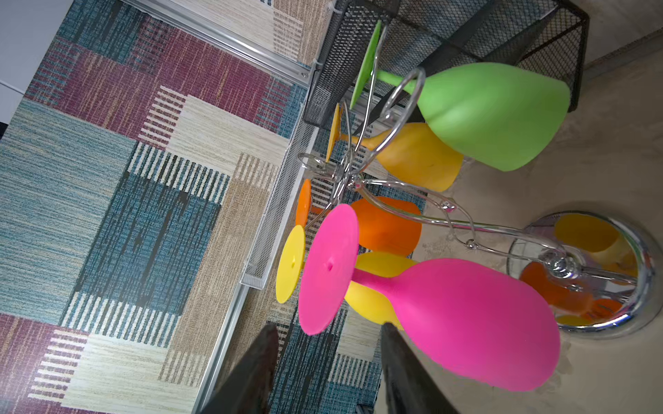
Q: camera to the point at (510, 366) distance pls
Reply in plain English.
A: The scene depth at the point at (510, 366) is 6.1 in.
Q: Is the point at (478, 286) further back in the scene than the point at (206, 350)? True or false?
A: False
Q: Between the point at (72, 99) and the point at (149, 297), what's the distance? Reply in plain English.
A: The Euclidean distance from the point at (72, 99) to the point at (149, 297) measures 17.1 in.
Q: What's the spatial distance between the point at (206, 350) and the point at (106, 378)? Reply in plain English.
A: The segment joining the point at (206, 350) and the point at (106, 378) has a length of 7.8 in.
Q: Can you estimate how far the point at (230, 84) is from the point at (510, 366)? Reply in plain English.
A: The point at (510, 366) and the point at (230, 84) sit about 27.0 in from each other.
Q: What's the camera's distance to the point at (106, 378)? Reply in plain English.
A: The point at (106, 378) is at a depth of 19.7 in.
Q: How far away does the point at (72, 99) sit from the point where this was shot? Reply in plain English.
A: The point at (72, 99) appears at a camera distance of 19.8 in.
